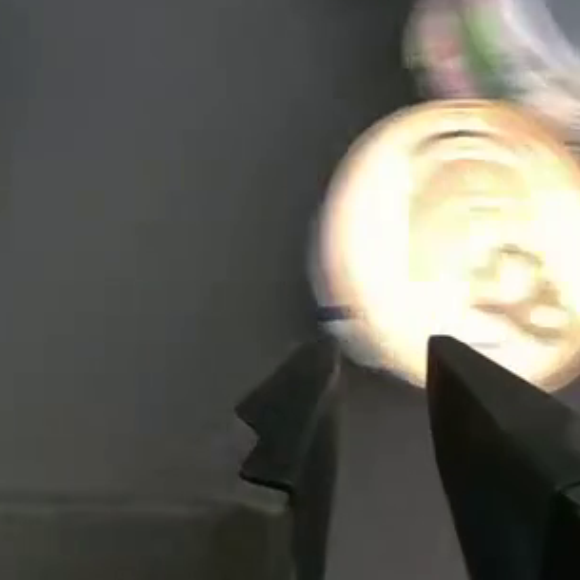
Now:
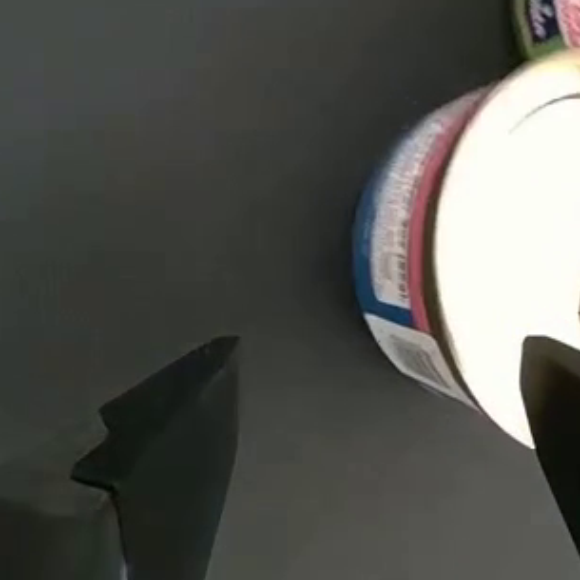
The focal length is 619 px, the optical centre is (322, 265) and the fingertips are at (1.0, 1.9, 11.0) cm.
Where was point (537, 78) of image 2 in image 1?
[404, 130]
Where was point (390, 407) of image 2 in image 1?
[365, 401]
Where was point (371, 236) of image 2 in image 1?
[317, 257]
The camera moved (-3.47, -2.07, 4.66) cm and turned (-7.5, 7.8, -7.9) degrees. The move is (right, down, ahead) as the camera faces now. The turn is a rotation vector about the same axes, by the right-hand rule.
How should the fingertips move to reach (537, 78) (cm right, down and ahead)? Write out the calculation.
Same point in image 1: (404, 130)
Lens distortion: small
Corrected for the turn = (404, 130) rotated by (7.5, -7.8, 7.9) degrees = (345, 52)
Shift in x = 345 − 537 = -192 px
Pixels from centre = 345 − 322 = 23 px
Depth = (focal length × move right − pixels from centre × move ahead) ÷ shift = (619 × (-3.47) − 23 × 4.66) ÷ (-192) = (-2147.93 − 107.18) ÷ (-192) = -2255.11 ÷ (-192) = 11.7 cm
Right of the camera = (x − centre x) × depth ÷ focal length = (537 − 322) × 11.7 ÷ 619 = 4.1 cm
Down from the camera = (y − centre y) × depth ÷ focal length = (78 − 265) × 11.7 ÷ 619 = -3.5 cm
Offset = (right, down, depth) − fingertips = (4.1, -3.5, 11.7) − (1.0, 1.9, 11.0) = (3.1, -5.4, 0.7) cm
Would closing now pinch that exact spot? no
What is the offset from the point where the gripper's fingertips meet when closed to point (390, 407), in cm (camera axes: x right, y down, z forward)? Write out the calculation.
Same point in image 1: (365, 401)
Lens distortion: small
Corrected for the turn = (365, 401) rotated by (7.5, -7.8, 7.9) degrees = (267, 317)
Shift in x = 267 − 390 = -123 px
Pixels from centre = 267 − 322 = -55 px
Depth = (focal length × move right − pixels from centre × move ahead) ÷ shift = (619 × (-3.47) − (-55) × 4.66) ÷ (-123) = (-2147.93 − (-256.3)) ÷ (-123) = -1891.63 ÷ (-123) = 15.4 cm
Right of the camera = (x − centre x) × depth ÷ focal length = (390 − 322) × 15.4 ÷ 619 = 1.7 cm
Down from the camera = (y − centre y) × depth ÷ focal length = (407 − 265) × 15.4 ÷ 619 = 3.5 cm
Offset = (right, down, depth) − fingertips = (1.7, 3.5, 15.4) − (1.0, 1.9, 11.0) = (0.7, 1.6, 4.4) cm
Would closing now pinch that exact spot? no
